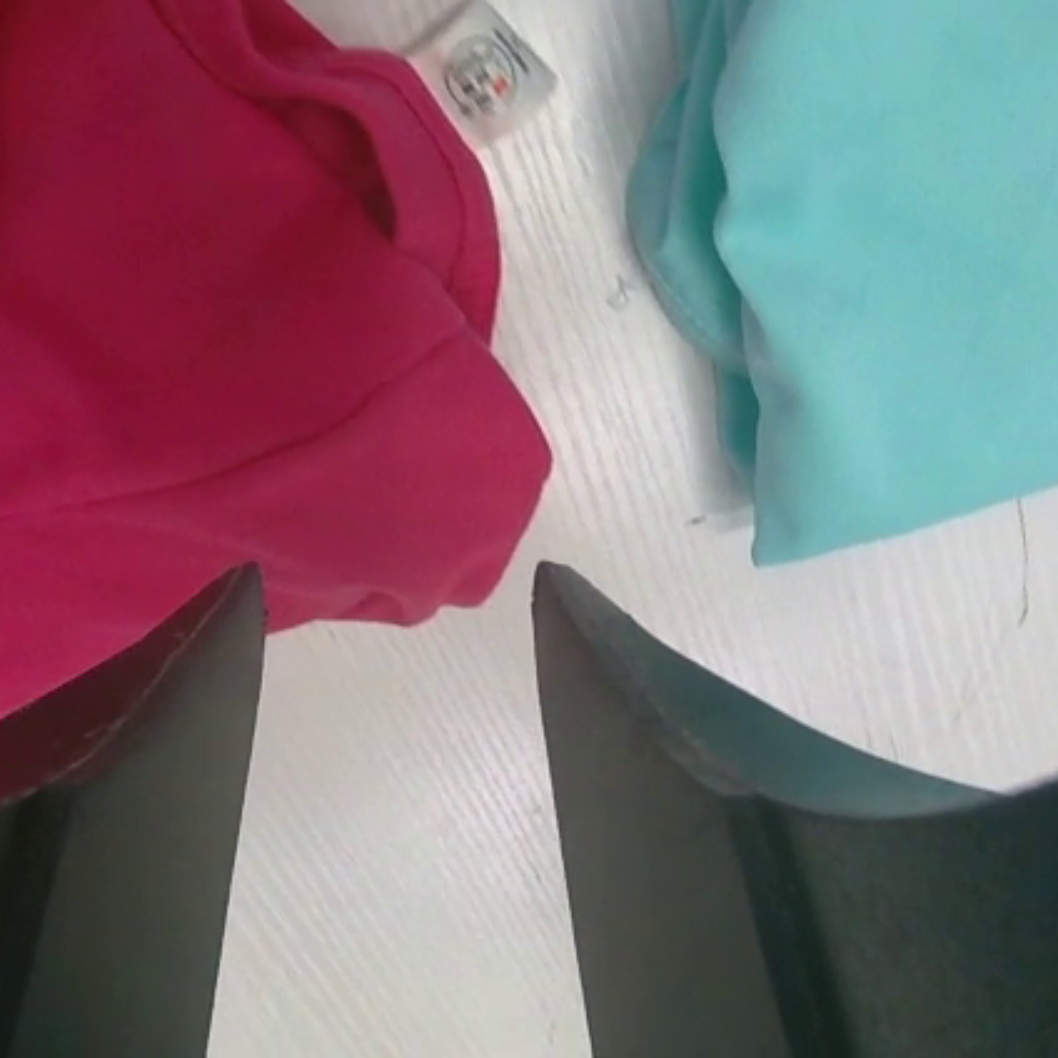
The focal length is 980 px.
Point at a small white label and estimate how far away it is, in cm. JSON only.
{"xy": [487, 78], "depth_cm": 20.6}
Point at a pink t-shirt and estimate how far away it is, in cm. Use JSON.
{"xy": [48, 290], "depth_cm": 20.8}
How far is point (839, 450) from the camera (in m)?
0.211
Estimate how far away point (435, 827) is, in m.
0.283
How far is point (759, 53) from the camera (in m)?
0.168
